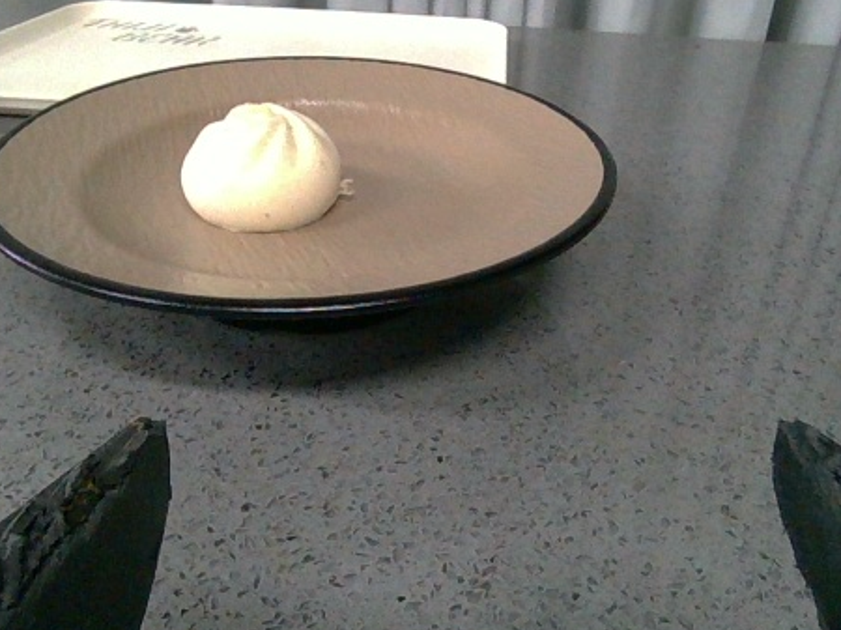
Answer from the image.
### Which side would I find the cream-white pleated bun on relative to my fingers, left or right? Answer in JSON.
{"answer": "left"}

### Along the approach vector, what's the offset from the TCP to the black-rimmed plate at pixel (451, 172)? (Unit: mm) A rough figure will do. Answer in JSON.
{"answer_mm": 213}

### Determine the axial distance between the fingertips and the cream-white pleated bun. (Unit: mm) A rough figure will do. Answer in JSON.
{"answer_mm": 160}

